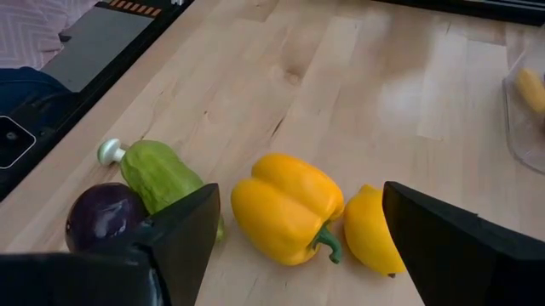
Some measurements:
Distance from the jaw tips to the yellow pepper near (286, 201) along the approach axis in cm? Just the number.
7.5
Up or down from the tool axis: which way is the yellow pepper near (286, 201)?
down
